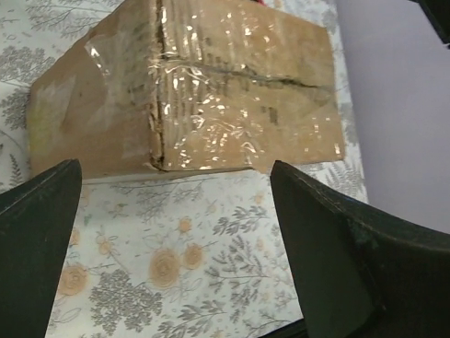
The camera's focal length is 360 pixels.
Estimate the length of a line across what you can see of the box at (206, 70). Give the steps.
True span ≈ 25.1 cm
Edges: (34, 83), (332, 62)
Span in pixels = sqrt((332 - 34)^2 + (83 - 62)^2) = 299 px
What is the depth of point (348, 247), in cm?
8.5
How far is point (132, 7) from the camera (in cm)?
19.3
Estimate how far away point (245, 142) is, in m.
0.198
